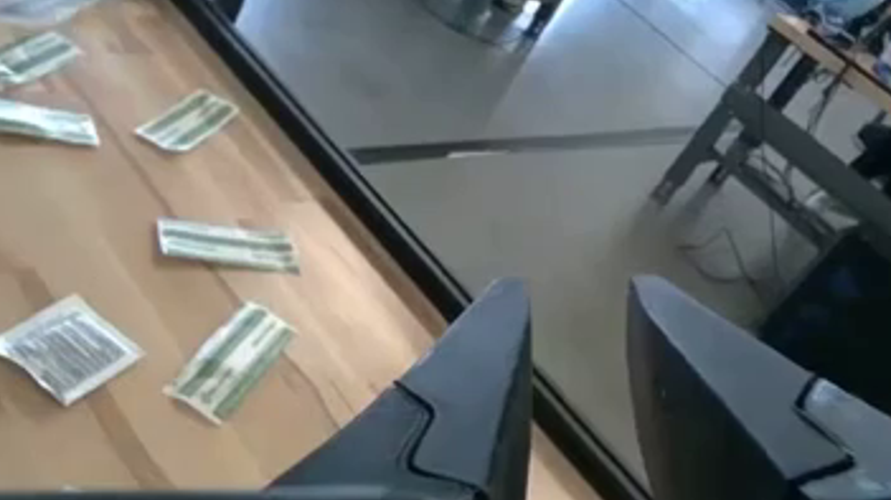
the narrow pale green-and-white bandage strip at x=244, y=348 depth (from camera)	45.6cm
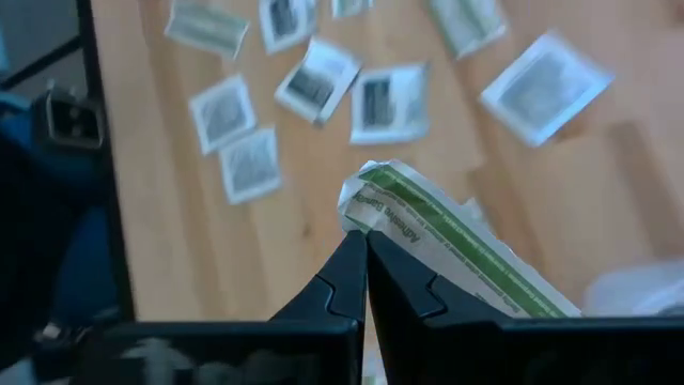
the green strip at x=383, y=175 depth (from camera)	10.9cm
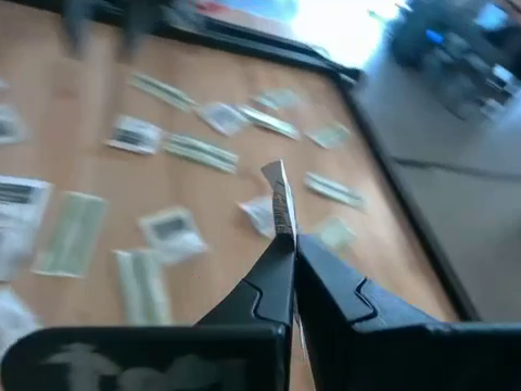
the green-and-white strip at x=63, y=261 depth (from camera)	31.1cm
